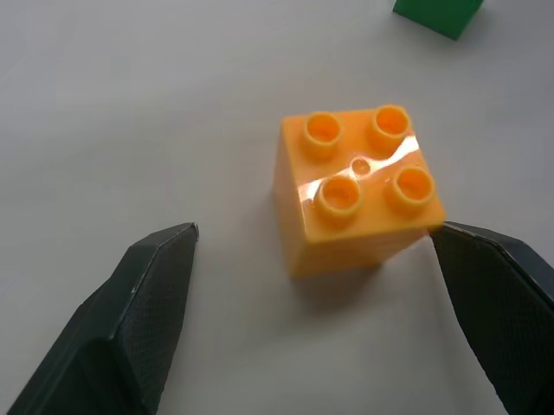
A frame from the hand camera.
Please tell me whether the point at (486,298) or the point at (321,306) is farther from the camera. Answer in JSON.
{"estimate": "point at (321,306)"}

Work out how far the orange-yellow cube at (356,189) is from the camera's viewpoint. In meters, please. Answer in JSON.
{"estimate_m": 0.076}

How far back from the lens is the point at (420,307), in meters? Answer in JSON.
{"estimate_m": 0.096}

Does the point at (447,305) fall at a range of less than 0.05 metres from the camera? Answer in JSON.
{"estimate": false}

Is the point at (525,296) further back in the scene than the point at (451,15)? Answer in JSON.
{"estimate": false}

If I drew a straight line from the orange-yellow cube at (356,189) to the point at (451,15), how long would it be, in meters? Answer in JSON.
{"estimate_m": 0.113}

